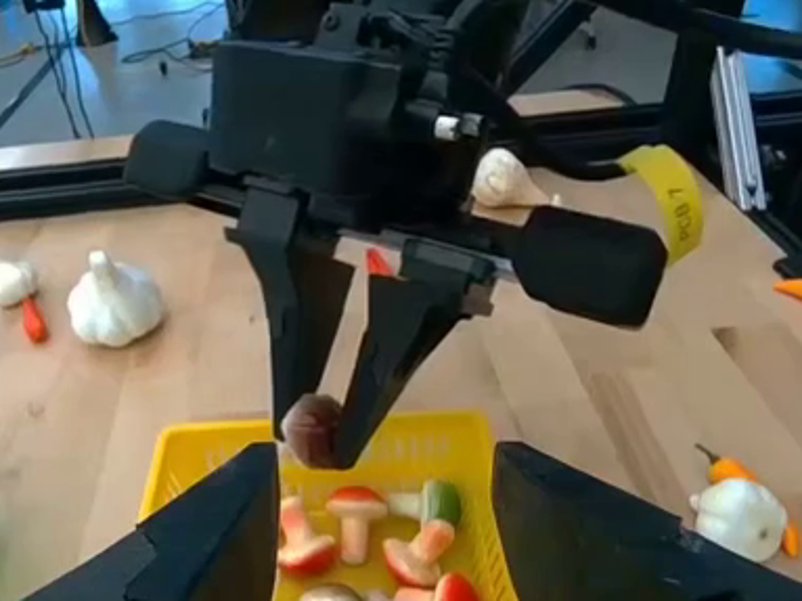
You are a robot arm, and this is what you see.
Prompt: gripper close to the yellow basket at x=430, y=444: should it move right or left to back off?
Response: left

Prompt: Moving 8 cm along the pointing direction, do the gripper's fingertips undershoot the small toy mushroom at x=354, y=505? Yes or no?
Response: Yes

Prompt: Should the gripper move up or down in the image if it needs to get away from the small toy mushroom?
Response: up

